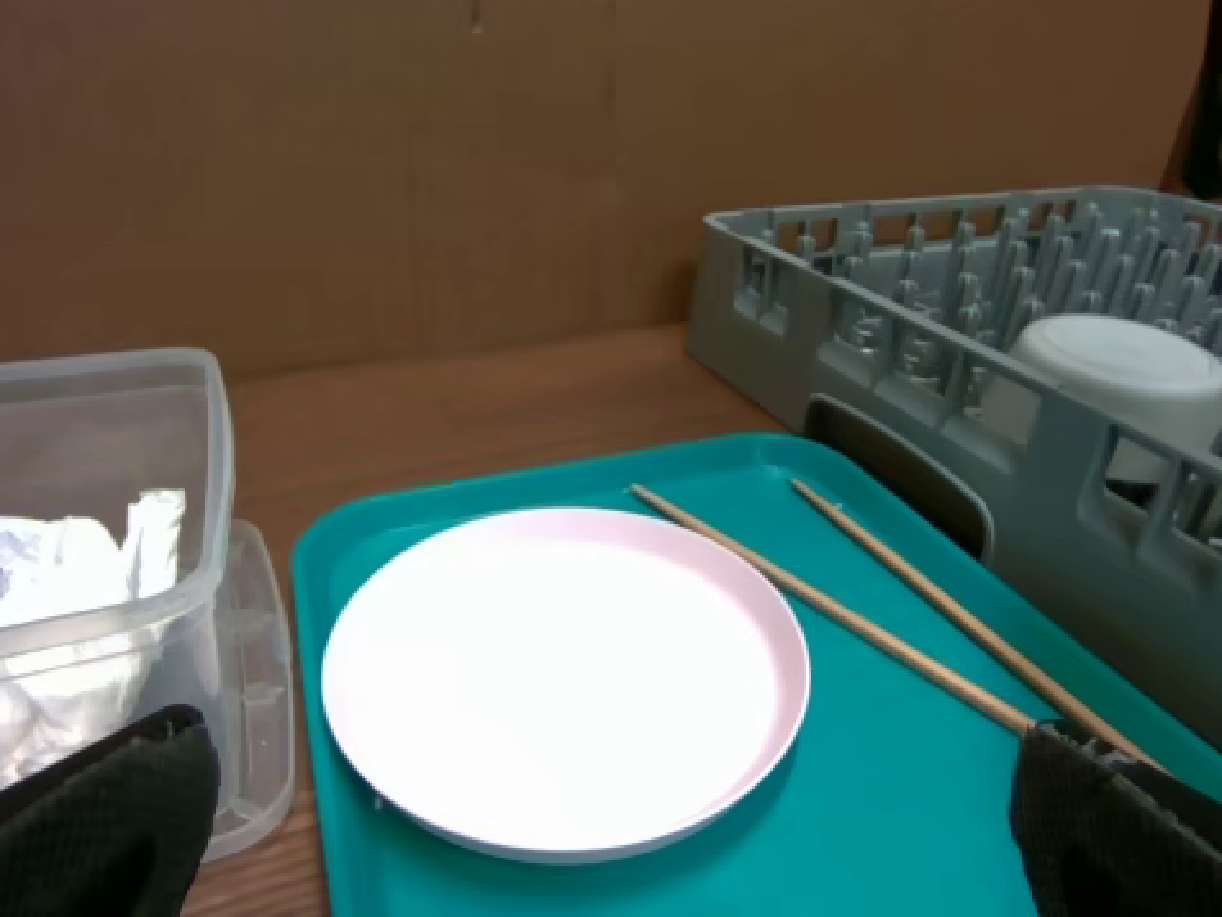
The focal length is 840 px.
Sliding the large white round plate at (568, 671) over to the smaller white dish at (1125, 366) would move it in the image in this vertical direction: up.
Left/right direction to push the large white round plate at (568, 671) to the smaller white dish at (1125, 366): right.
